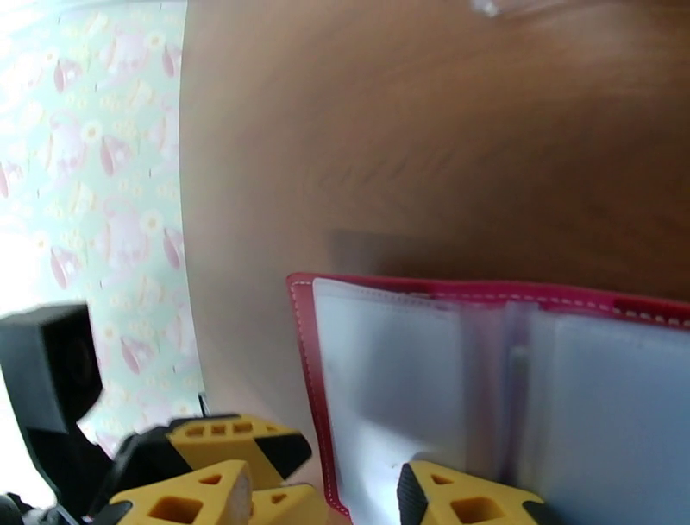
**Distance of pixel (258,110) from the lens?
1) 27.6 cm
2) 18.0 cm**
2

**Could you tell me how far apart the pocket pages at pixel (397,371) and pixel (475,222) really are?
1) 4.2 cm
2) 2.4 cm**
1

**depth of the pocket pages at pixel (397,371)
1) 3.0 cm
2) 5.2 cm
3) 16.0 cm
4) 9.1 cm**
4

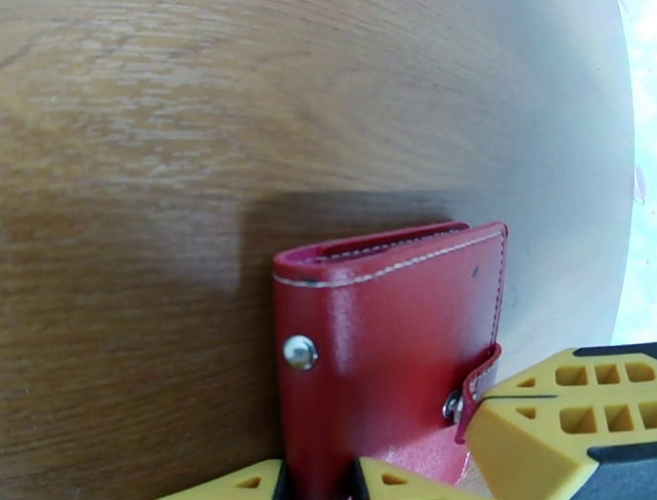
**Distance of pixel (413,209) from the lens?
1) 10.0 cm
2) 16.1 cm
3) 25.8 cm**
1

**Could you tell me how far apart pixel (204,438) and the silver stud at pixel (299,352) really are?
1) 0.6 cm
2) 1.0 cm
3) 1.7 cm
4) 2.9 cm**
4

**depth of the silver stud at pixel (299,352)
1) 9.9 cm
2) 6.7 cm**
2

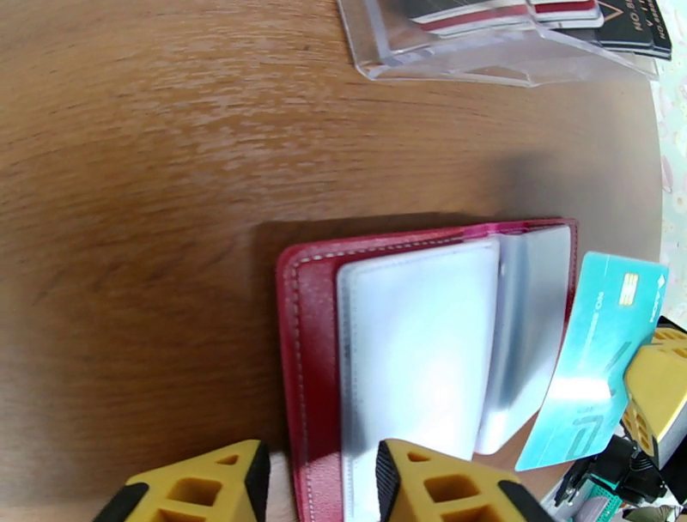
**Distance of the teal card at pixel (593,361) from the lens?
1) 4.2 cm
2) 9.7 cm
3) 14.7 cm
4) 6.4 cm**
2

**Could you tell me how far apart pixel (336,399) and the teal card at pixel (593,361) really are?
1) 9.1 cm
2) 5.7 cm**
1

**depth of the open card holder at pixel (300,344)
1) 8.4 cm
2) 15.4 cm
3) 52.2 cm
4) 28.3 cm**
1

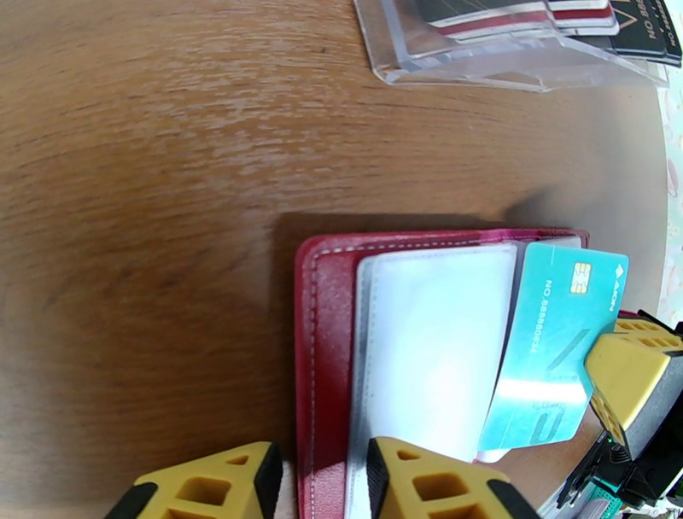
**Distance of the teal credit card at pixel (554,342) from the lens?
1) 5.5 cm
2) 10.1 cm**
2

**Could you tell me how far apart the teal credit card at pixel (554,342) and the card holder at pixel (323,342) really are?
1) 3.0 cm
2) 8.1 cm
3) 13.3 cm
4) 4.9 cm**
2

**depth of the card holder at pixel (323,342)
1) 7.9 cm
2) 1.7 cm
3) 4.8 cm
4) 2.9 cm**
1

